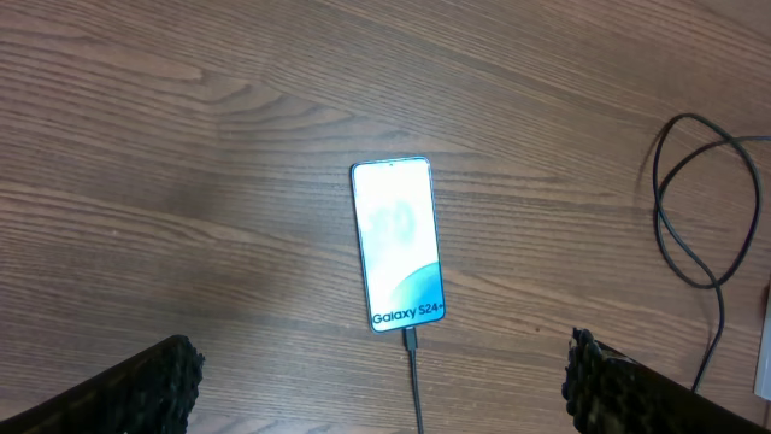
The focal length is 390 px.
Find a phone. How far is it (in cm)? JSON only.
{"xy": [392, 181], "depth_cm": 36.0}
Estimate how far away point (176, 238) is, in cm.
32.1
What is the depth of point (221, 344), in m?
0.33
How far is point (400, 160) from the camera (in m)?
0.36
